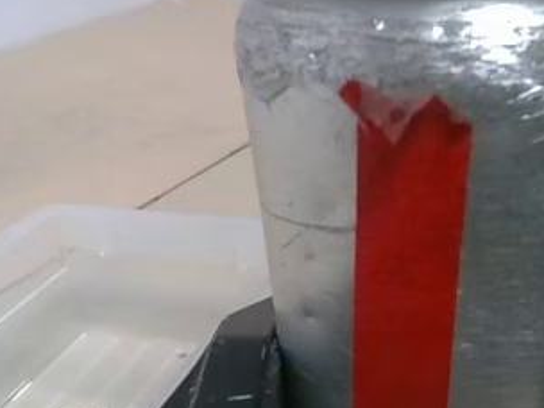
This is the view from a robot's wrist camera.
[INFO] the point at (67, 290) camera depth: 294 millimeters.
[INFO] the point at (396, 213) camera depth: 62 millimeters.
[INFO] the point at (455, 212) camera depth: 61 millimeters.
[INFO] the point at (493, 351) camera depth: 64 millimeters.
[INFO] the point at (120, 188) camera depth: 397 millimeters.
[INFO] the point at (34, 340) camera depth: 264 millimeters.
